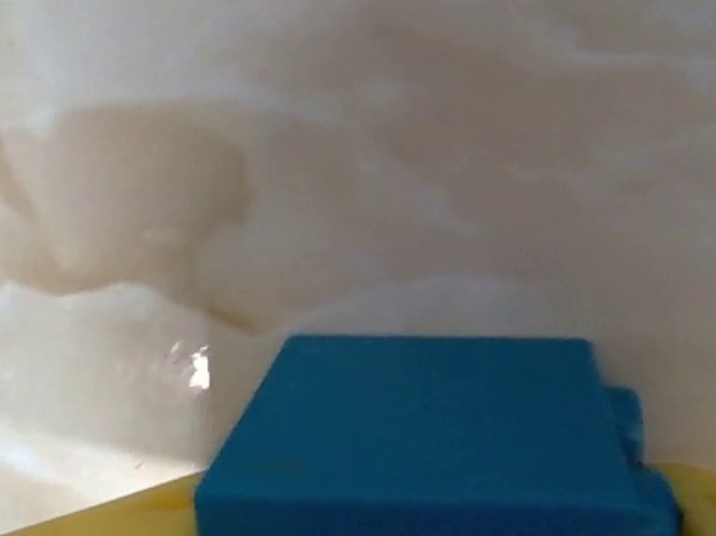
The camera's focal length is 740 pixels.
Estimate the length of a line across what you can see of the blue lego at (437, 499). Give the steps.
True size ~ 4.8 cm
Edges: (195, 499), (672, 499)
Size in pixels = 672 - 195 = 477 px
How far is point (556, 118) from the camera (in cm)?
8.4
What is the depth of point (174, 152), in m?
0.088
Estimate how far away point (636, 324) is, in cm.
9.0
